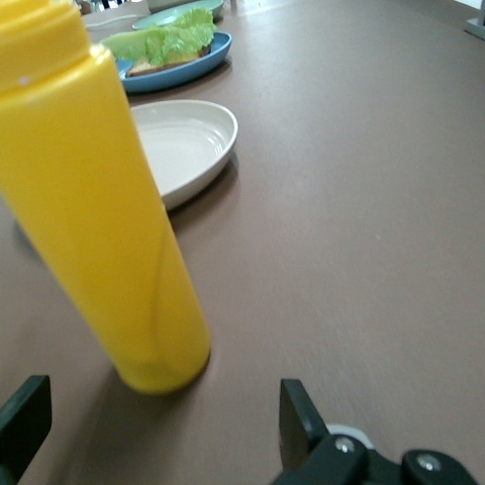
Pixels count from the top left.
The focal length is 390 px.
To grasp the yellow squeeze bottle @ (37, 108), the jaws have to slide left.
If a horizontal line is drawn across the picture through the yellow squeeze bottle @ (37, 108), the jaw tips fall below it.
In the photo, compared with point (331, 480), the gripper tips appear higher.
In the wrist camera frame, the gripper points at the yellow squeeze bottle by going up.
